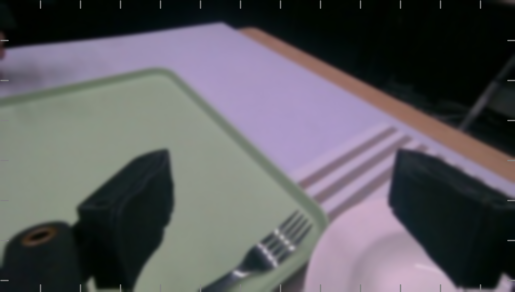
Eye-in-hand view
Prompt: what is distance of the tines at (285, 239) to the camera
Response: 0.228 meters

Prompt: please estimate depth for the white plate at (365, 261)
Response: 0.198 meters

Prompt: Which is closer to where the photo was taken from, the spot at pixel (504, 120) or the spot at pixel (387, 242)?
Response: the spot at pixel (387, 242)

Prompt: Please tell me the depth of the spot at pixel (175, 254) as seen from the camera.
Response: 0.210 meters

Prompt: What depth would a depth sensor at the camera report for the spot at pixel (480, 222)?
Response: 0.061 meters

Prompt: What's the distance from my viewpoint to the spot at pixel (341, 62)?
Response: 1.734 meters

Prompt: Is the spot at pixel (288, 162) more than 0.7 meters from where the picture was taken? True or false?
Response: false

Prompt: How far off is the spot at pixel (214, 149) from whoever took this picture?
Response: 0.310 meters

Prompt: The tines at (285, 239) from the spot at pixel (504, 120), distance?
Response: 1.917 meters

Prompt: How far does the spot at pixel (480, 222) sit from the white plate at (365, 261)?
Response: 0.156 meters

